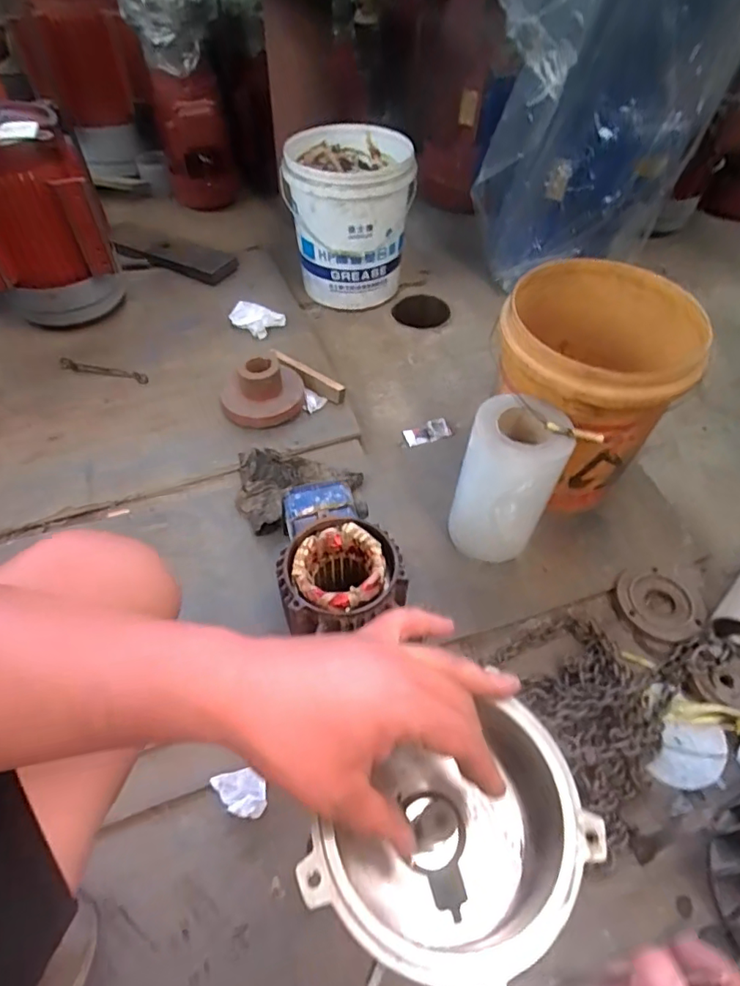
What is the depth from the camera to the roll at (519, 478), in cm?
83.2
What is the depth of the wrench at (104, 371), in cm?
113.9
